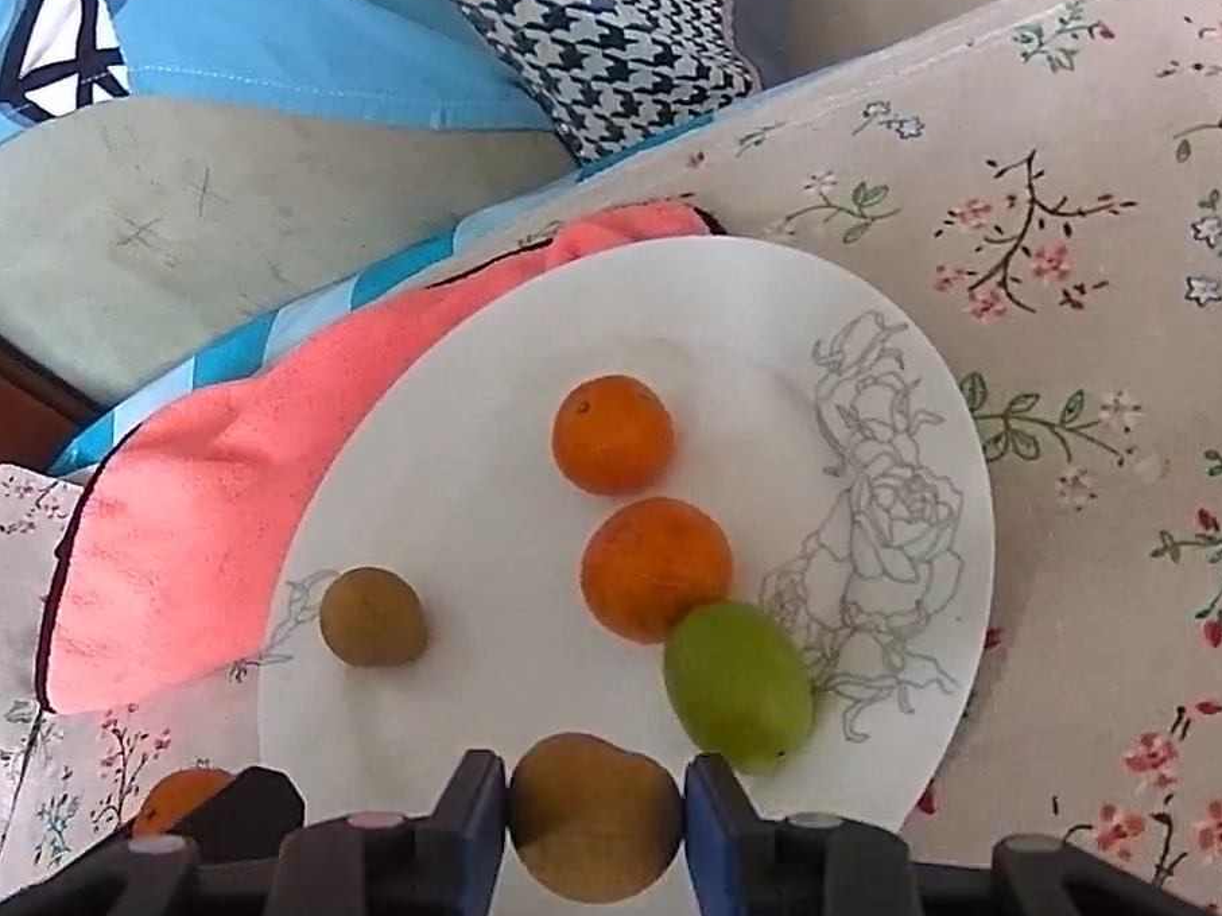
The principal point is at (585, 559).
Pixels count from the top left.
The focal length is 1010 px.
where is the brown kiwi relative to the camera? answer as x, y, z in inches, using x right, y down, z forward. Answer: (0.0, 1.5, 5.2)
